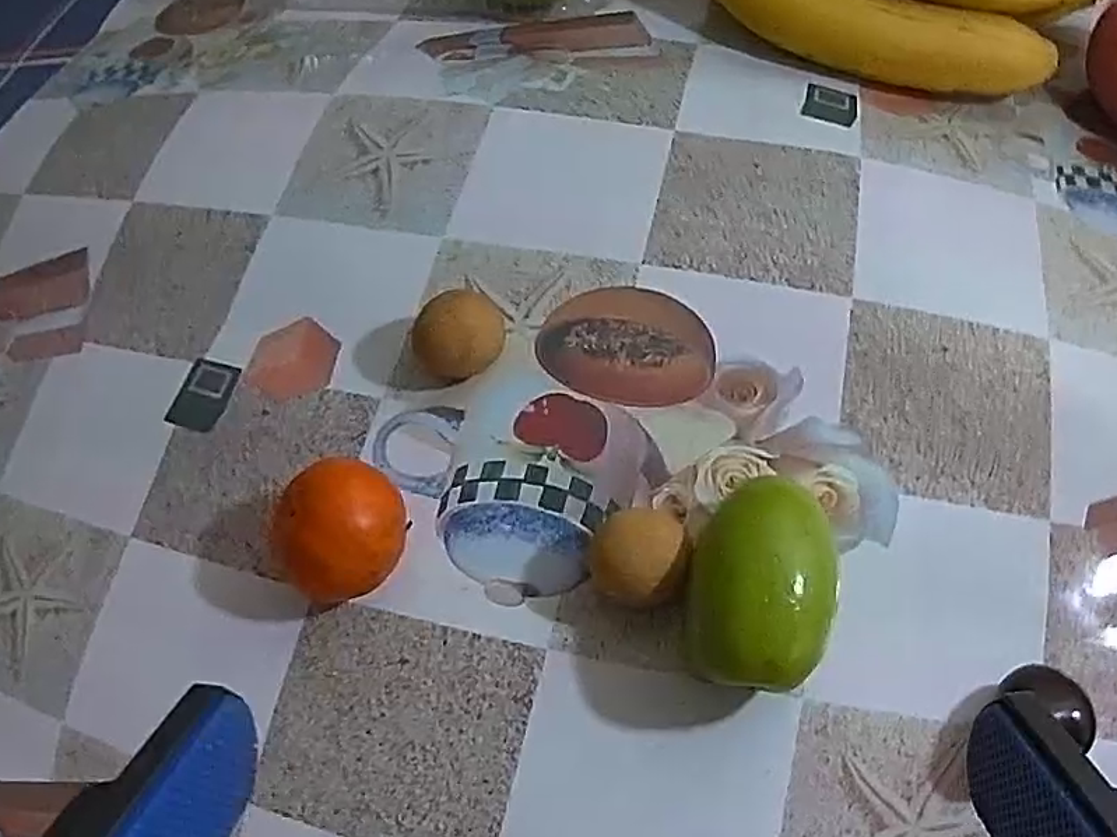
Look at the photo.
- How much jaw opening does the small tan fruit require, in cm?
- The true width of the small tan fruit is 2.4 centimetres.
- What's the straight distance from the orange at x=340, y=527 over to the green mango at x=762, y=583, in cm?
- The orange and the green mango are 10.1 centimetres apart.
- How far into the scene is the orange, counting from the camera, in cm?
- The orange has a depth from the camera of 20.1 centimetres.
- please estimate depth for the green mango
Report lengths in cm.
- By my estimate, the green mango is 18.7 centimetres from the camera.
